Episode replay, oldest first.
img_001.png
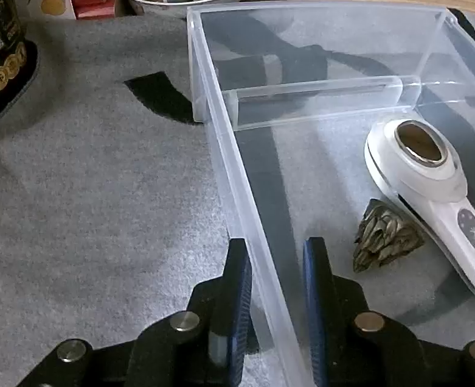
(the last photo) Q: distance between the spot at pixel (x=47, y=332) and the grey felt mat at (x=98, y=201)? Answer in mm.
About 74 mm apart.

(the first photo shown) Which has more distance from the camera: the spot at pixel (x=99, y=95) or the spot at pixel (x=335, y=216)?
That's the spot at pixel (x=99, y=95).

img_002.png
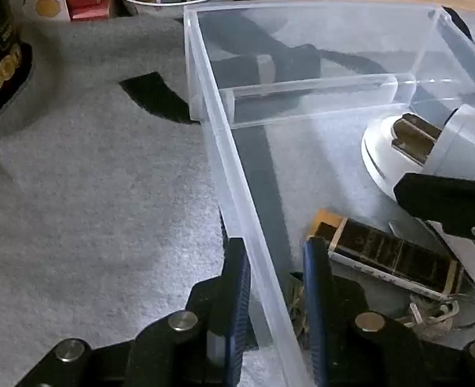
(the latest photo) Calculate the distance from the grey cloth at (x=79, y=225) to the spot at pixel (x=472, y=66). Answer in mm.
~235 mm

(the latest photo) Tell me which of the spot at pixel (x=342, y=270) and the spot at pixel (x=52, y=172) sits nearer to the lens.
The spot at pixel (x=342, y=270), it seems.

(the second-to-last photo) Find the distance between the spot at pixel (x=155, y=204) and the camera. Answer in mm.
Looks like 192 mm.

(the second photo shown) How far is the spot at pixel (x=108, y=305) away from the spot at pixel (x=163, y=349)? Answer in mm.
Around 103 mm.

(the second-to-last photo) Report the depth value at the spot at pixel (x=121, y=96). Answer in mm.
Maybe 230 mm.

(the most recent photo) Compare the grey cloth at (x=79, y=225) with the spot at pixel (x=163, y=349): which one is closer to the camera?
The closer one is the spot at pixel (x=163, y=349).

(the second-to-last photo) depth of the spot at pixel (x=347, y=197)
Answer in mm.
Its depth is about 198 mm.

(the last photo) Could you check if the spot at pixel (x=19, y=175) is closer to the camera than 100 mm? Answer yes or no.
No

